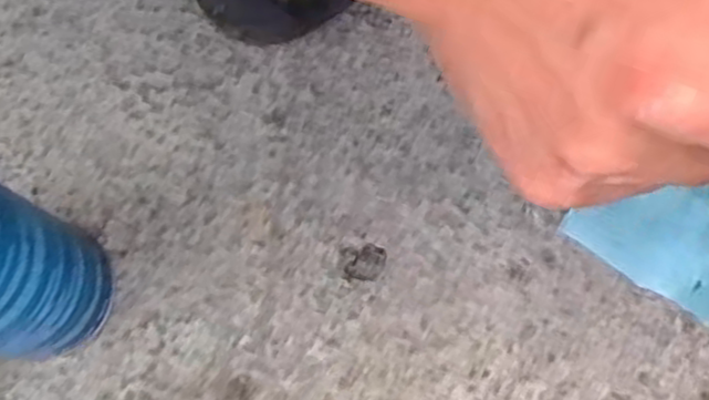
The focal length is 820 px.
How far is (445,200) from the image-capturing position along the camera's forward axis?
0.416 meters

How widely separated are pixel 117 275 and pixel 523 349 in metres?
0.201

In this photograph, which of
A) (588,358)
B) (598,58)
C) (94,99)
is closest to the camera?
(598,58)

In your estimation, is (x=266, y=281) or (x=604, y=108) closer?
(x=604, y=108)

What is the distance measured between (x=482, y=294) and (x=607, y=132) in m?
0.250

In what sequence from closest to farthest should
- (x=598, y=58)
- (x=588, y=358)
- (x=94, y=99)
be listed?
(x=598, y=58) → (x=588, y=358) → (x=94, y=99)

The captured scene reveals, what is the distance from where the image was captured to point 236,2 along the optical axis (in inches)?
16.02

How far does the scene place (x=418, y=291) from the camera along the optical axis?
40.3 cm

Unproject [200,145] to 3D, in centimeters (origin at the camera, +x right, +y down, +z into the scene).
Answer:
(-8.0, -2.9, 43.1)

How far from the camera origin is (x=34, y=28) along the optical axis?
0.452 metres

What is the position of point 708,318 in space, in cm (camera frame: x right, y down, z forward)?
(17.2, 5.7, 39.0)

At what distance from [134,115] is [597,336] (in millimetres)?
261

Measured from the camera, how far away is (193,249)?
0.415m

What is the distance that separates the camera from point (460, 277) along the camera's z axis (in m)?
0.405

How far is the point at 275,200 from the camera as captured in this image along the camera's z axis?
1.383 feet

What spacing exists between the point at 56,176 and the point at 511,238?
234 millimetres

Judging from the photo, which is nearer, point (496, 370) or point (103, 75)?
point (496, 370)

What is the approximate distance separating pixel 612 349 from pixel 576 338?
0.058 ft

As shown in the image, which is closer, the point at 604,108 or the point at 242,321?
the point at 604,108

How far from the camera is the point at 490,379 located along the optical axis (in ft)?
1.277

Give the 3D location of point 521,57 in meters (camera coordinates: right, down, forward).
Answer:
(0.036, -0.031, 0.171)

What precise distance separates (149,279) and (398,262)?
0.402ft

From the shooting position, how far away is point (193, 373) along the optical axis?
39.7cm
